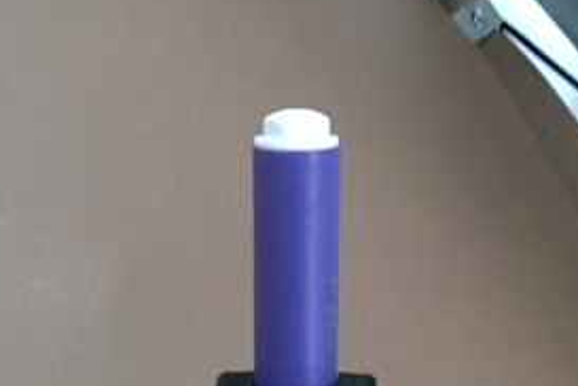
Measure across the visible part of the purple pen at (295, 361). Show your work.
Physical span ≈ 1.4 cm
Edges: (255, 361), (335, 361)
Span in the image = 335 − 255 = 80 px
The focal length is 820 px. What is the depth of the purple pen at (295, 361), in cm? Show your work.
Distance from the camera = focal length × physical span ÷ span in the image = 820 × 1.4 ÷ 80 = 14.3 cm
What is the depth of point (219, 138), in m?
0.379
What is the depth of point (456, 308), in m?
0.416
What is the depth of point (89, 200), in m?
0.337
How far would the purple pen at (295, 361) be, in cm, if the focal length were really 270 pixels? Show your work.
Distance from the camera = focal length × physical span ÷ span in the image = 270 × 1.4 ÷ 80 = 4.7 cm
